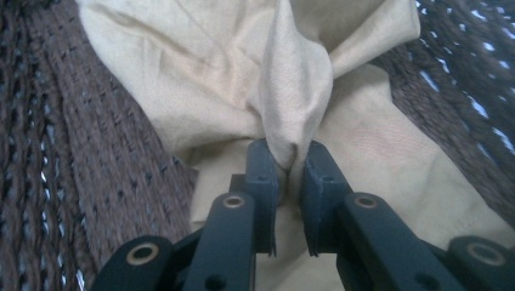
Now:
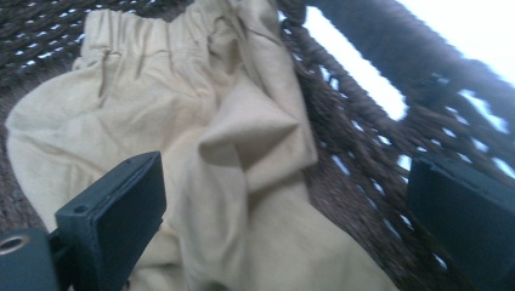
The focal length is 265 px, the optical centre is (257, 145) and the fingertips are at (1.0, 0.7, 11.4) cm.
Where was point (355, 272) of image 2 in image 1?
[438, 182]
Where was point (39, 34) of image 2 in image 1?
out of view
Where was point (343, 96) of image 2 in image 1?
out of view
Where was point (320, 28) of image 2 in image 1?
out of view
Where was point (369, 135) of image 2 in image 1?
[498, 24]
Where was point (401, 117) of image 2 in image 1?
out of view
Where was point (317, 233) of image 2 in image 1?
[402, 138]
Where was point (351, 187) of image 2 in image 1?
[442, 105]
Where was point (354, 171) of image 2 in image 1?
[447, 88]
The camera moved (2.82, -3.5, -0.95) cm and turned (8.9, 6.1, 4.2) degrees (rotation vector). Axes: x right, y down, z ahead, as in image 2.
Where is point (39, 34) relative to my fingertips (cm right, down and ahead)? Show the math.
Match in image 1: out of view, so can't triangulate
Estimated depth ≈ 21.4 cm
Right of the camera ≈ -17.9 cm
Down from the camera ≈ -9.1 cm
From the fingertips = (right, down, depth) - fingertips = (-17.9, -9.1, 21.4) - (1.0, 0.7, 11.4) = (-18.9, -9.8, 10.0) cm
Is that point where the fingertips would close? no
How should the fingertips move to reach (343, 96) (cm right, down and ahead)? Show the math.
Match in image 1: out of view, so can't triangulate
Estimated depth ≈ 14.9 cm
Right of the camera = (x - centre x) · depth / focal length = (343 - 257) · 14.9 / 265 = 4.8 cm
Down from the camera = (y - centre y) · depth / focal length = (96 - 145) · 14.9 / 265 = -2.8 cm
From the fingertips = (right, down, depth) - fingertips = (4.8, -2.8, 14.9) - (1.0, 0.7, 11.4) = (3.8, -3.5, 3.5) cm
Is that point where the fingertips would close? no
